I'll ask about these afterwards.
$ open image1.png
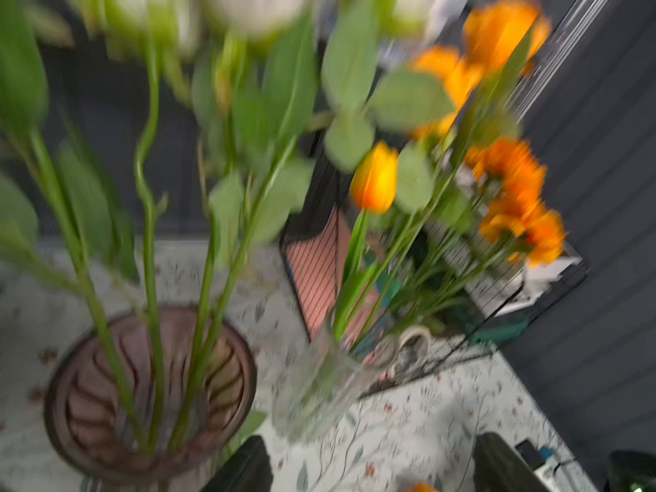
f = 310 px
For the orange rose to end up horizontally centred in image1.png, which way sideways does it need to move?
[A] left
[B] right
A
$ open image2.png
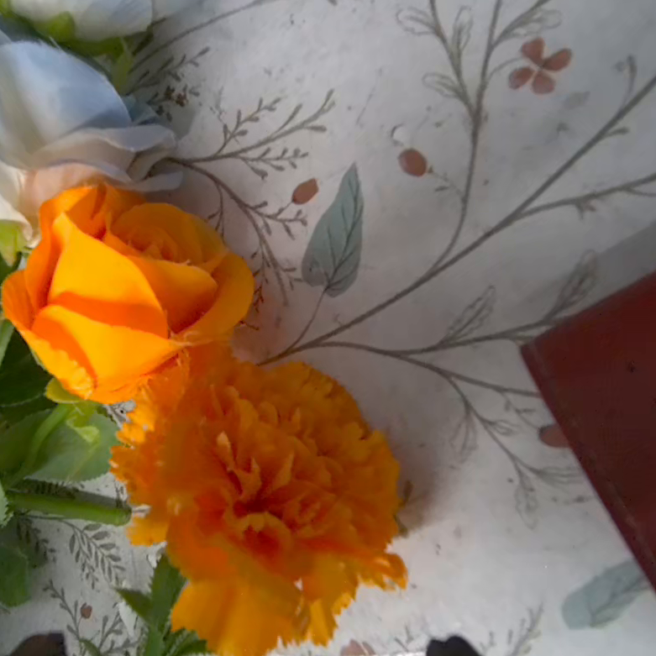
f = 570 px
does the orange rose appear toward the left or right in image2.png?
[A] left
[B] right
A
